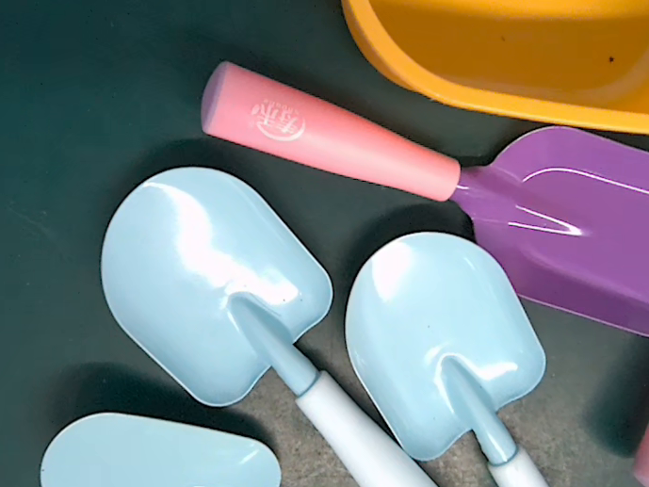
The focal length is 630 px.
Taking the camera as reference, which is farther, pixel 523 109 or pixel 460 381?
pixel 460 381

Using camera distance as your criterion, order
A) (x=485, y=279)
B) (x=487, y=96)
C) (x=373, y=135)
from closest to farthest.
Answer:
(x=487, y=96)
(x=373, y=135)
(x=485, y=279)

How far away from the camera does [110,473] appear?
25.1 centimetres

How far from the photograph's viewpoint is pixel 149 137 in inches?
9.73

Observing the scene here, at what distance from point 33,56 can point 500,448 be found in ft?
0.789

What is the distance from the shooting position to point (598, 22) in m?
0.259

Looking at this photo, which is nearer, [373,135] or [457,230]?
[373,135]

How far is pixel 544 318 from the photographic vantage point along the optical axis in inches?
11.06

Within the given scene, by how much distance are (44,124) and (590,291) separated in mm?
226

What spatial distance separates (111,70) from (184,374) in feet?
0.378

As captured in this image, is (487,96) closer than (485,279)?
Yes

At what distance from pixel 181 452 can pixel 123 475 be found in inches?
0.90

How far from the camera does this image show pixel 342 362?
0.272 m

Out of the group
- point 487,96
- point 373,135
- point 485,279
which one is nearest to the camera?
point 487,96

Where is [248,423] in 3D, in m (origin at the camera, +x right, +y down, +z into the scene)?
(-0.032, 0.069, 0.272)

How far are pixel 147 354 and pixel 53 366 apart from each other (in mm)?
38

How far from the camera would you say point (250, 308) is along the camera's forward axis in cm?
25.4

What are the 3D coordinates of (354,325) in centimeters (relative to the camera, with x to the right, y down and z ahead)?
(1.2, 3.0, 25.3)

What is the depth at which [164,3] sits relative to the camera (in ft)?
0.784

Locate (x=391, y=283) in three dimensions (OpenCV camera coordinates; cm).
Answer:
(2.6, 1.4, 25.5)

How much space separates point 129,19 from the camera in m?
0.239

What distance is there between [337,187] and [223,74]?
0.068 meters

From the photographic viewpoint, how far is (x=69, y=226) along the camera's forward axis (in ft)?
0.820
